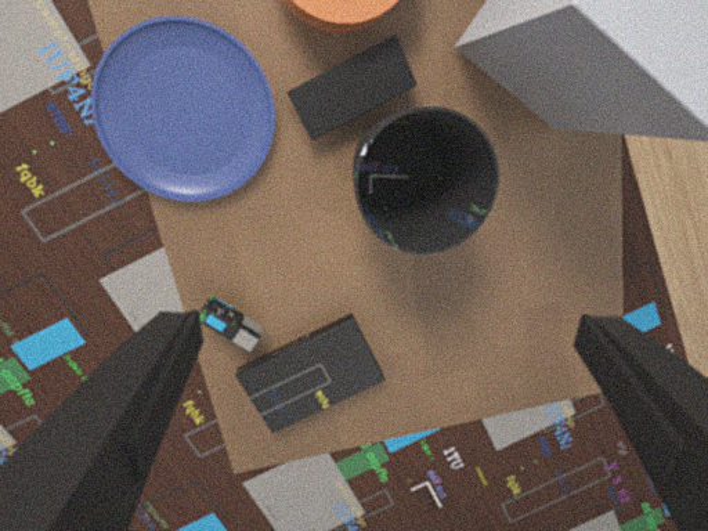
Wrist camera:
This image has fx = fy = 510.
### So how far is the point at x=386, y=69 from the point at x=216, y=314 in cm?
23.2 cm

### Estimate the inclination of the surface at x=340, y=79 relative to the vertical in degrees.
90°

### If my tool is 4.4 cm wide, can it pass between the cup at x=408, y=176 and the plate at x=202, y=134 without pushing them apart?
Yes

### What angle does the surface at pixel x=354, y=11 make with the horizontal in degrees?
0°

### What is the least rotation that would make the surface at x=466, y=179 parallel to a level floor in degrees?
84°

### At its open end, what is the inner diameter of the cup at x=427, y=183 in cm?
9.0 cm

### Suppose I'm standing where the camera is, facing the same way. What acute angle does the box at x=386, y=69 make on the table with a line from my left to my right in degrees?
26°

